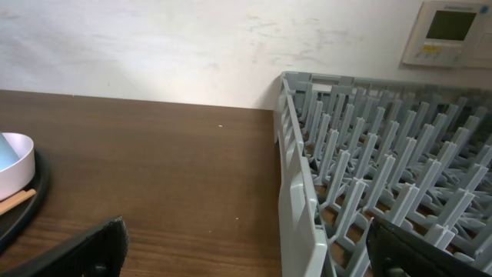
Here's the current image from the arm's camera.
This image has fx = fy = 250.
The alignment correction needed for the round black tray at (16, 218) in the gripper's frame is 26.8 centimetres left and 13.7 centimetres down.
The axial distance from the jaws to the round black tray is 15.1 centimetres.
